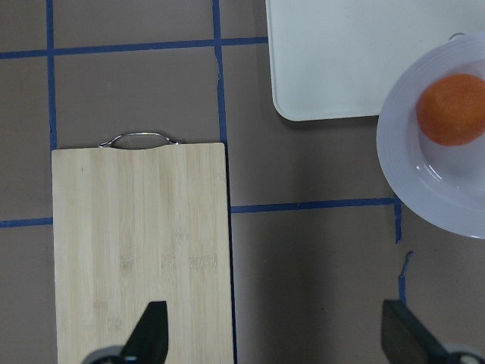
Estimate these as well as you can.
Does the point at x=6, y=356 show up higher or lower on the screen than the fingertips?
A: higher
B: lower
B
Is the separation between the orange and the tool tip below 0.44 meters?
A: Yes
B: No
A
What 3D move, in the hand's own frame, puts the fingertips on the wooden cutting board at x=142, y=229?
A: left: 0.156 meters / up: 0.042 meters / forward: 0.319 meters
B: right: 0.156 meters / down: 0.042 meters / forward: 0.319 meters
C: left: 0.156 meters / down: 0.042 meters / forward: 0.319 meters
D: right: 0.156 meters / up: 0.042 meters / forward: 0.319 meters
C
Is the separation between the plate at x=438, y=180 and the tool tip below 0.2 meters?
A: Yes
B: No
B
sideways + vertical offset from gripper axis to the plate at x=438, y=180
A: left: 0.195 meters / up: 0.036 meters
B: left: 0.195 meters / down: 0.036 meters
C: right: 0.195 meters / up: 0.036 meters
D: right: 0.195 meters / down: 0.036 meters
C
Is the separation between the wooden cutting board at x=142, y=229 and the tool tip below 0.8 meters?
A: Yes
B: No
A
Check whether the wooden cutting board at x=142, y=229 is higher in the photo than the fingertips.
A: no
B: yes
B
